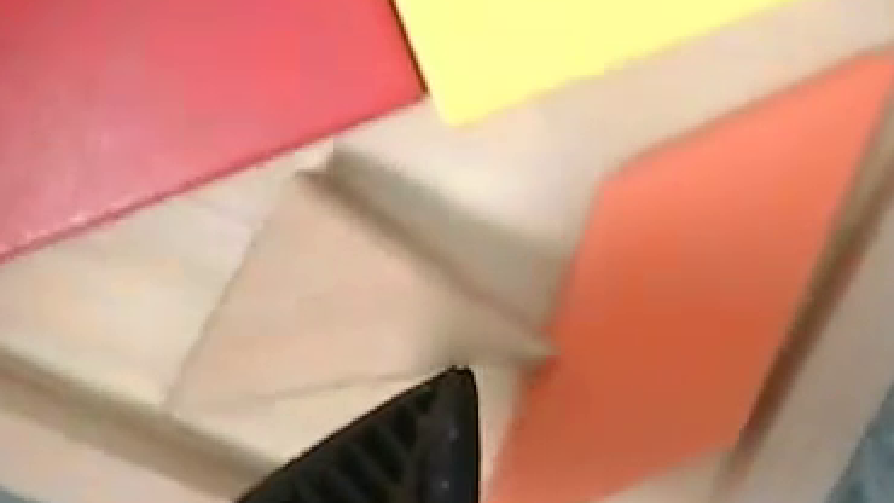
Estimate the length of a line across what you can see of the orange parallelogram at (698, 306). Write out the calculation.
Real span ≈ 2.8 cm
Opposite edges: (574, 255), (784, 342)
Apparent span = sqrt((784 - 574)^2 + (342 - 255)^2) = 227 px
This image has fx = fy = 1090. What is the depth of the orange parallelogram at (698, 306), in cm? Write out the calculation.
Distance = focal length * real span / apparent span = 1090 * 2.8 / 227 = 13.4 cm
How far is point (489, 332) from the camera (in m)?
0.133
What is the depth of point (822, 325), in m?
0.135
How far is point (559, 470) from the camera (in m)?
0.140
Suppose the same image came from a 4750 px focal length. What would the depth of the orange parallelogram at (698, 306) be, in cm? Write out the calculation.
Distance = focal length * real span / apparent span = 4750 * 2.8 / 227 = 58.6 cm
